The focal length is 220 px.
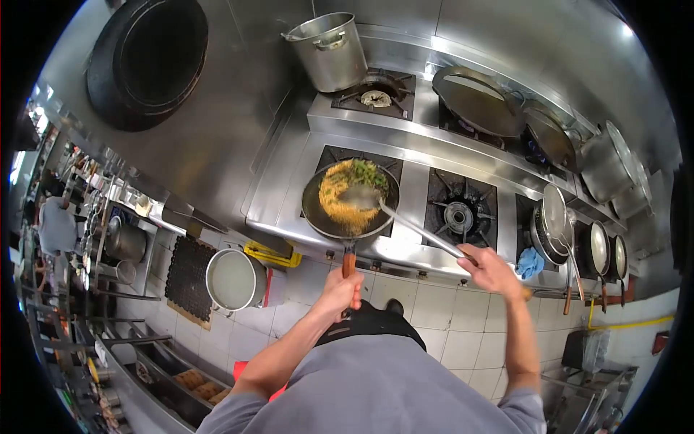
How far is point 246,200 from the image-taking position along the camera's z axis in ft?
2.352

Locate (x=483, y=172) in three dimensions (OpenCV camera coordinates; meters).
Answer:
(0.557, -0.193, 0.791)

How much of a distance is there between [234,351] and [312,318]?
137.1 cm

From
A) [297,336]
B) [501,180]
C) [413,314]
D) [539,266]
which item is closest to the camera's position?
[297,336]

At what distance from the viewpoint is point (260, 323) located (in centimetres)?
130.1

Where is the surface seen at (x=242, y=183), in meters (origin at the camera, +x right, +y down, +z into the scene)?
(-0.369, -0.122, 0.700)

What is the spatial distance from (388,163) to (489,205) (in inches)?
16.62

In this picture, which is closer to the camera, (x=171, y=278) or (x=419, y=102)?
(x=419, y=102)

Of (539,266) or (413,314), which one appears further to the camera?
(413,314)

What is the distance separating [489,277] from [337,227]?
0.438 m

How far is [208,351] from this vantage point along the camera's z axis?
1.206 meters

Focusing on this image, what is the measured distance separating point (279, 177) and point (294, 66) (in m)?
0.474

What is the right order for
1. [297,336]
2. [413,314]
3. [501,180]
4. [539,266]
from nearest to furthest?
[297,336], [539,266], [501,180], [413,314]

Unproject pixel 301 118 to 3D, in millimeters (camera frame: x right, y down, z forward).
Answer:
(-208, -432, 873)

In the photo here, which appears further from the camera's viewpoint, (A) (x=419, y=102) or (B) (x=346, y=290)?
(A) (x=419, y=102)

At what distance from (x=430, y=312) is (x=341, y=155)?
115.7cm

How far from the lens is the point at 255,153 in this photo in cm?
70.8

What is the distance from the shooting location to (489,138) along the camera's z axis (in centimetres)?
68.8

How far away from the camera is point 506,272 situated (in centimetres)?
33.8

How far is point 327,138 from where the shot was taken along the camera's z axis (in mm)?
864

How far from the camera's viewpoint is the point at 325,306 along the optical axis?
0.361 meters

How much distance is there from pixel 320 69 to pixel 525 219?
3.340 feet

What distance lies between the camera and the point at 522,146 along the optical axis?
71.6 cm
